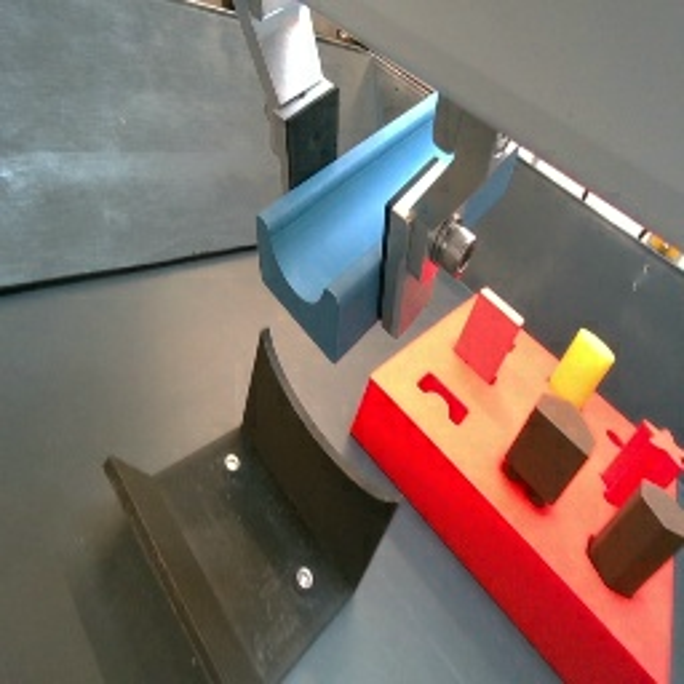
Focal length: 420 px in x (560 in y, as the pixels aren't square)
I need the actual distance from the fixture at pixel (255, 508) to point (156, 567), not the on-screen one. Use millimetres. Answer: About 78mm.
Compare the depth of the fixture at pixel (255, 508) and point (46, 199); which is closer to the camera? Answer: The fixture at pixel (255, 508).
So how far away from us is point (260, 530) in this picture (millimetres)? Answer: About 263mm.
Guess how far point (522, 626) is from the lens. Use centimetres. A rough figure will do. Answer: About 29cm.
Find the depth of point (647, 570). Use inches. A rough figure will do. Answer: About 10in.
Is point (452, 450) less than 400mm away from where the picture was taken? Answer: Yes.
